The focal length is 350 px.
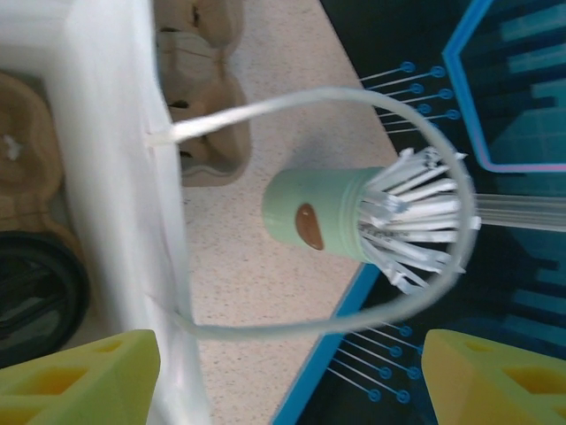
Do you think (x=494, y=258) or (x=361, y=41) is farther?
(x=494, y=258)

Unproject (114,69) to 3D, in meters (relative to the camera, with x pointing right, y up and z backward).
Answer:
(-0.063, 0.054, -0.128)

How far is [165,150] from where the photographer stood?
4.32 inches

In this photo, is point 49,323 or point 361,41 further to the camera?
point 361,41

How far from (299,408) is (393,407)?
0.493 feet

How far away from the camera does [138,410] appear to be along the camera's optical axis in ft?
0.27

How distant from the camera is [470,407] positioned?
7.0 centimetres

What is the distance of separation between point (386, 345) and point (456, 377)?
1.727ft

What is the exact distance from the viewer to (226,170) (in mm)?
313

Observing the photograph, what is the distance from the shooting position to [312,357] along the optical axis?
0.56 metres

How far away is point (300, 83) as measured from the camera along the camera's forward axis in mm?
484

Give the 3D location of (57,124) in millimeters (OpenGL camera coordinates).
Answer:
(-177, 71, -267)

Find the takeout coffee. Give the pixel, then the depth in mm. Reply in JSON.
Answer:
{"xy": [31, 283], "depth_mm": 223}

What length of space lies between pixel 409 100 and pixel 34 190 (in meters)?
0.51

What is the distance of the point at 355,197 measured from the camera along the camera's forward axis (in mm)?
347

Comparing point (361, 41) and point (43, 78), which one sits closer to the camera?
point (43, 78)

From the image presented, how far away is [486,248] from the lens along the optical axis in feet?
1.87

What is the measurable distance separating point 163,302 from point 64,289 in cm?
14.5
